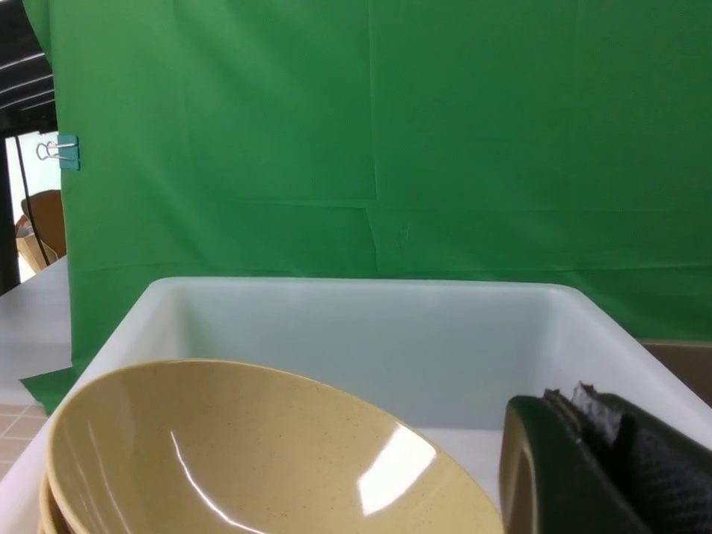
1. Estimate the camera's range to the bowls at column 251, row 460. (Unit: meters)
About 0.38 meters
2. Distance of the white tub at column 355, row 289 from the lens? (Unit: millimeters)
About 640 millimeters
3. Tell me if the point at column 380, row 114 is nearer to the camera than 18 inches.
Nope
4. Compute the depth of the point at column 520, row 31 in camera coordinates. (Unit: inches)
About 24 inches
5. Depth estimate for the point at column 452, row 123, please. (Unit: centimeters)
About 64 centimeters
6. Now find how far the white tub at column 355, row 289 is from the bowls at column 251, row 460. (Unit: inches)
About 11 inches
